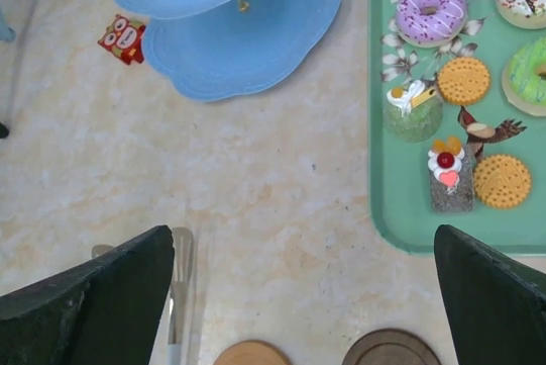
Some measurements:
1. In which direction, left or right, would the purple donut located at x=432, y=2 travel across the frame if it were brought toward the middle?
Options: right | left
left
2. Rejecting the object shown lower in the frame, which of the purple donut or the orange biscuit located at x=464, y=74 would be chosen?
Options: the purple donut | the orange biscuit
the purple donut
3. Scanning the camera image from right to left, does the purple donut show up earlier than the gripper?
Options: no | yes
yes
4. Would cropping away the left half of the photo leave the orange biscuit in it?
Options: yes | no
yes
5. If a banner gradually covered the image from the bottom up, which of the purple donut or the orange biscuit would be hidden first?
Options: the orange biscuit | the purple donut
the orange biscuit
